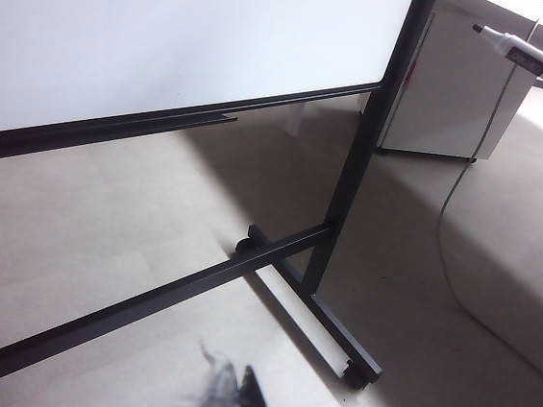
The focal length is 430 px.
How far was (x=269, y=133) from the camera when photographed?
6.246 feet

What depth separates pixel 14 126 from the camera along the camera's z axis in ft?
1.43

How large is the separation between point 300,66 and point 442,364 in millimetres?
917

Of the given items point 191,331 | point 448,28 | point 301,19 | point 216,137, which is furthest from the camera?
point 216,137

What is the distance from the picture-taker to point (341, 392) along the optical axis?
3.406ft

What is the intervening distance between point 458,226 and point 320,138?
0.69 metres

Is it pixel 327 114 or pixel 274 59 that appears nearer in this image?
pixel 274 59

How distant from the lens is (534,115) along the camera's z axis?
2.60 m

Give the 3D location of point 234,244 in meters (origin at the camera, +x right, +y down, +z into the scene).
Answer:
(-0.114, 0.128, 1.359)

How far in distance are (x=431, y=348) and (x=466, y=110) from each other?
105.5cm

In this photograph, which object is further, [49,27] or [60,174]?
[60,174]

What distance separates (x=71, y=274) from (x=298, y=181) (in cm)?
85.3

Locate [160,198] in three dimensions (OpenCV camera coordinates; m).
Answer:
(-0.373, -0.018, 1.466)

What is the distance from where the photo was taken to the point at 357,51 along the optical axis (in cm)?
65.9

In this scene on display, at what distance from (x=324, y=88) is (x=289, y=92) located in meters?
0.07

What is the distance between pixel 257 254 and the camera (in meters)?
0.86

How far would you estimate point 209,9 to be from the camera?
1.568 ft

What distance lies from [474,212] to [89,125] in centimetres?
159.9

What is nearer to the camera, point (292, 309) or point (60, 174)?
point (292, 309)

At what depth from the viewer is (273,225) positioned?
1462mm

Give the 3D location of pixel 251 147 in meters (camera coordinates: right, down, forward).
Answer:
(-0.083, -0.232, 1.797)

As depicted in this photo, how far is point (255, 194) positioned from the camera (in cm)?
156.9

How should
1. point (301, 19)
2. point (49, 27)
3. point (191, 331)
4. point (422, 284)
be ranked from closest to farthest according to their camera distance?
point (49, 27) → point (301, 19) → point (191, 331) → point (422, 284)
